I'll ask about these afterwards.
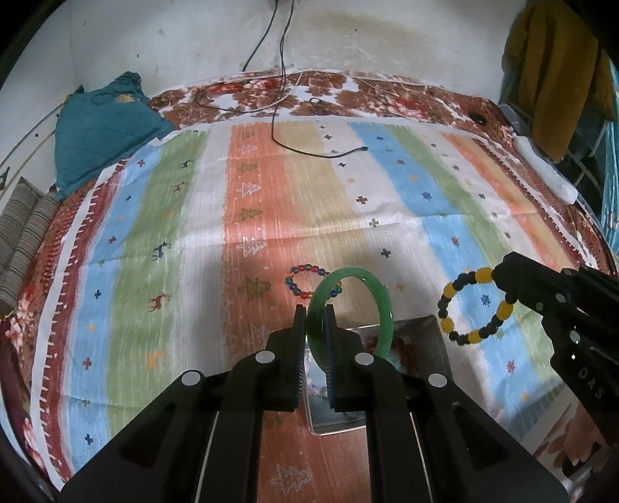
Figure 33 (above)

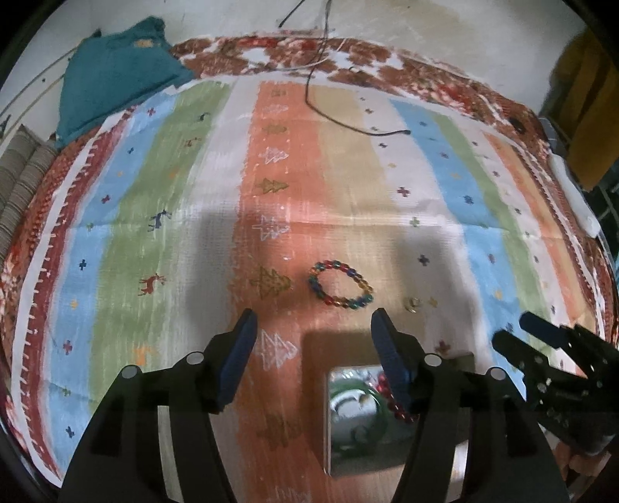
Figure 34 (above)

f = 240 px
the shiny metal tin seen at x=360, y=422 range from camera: 189 mm.
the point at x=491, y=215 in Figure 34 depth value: 350 mm.
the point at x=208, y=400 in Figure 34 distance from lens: 61 mm.
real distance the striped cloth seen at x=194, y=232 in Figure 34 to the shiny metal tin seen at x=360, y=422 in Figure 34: 273 mm.
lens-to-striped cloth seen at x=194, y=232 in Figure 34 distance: 253 mm.
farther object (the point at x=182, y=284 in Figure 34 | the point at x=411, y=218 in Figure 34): The point at x=411, y=218 in Figure 34.
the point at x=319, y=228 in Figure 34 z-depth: 284 mm.
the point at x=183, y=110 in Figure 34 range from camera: 364 mm.
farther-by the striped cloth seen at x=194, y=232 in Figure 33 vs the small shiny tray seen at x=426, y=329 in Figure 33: 108 mm.
